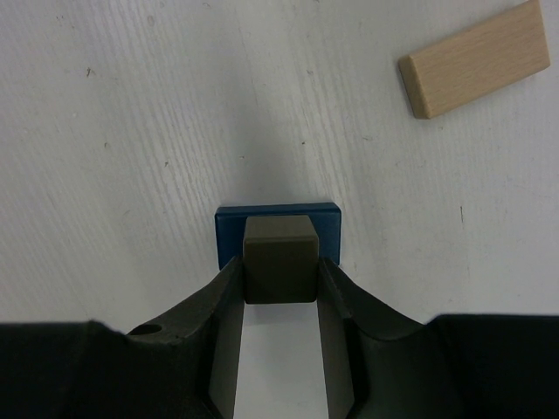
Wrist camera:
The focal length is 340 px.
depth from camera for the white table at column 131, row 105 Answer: I'd say 0.151 m.
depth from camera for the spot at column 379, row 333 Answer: I'd say 0.065 m.
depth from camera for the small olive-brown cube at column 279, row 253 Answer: I'd say 0.131 m.
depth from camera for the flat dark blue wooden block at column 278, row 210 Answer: I'd say 0.162 m.
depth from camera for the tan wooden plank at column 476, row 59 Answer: I'd say 0.145 m.
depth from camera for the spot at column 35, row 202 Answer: I'd say 0.160 m.
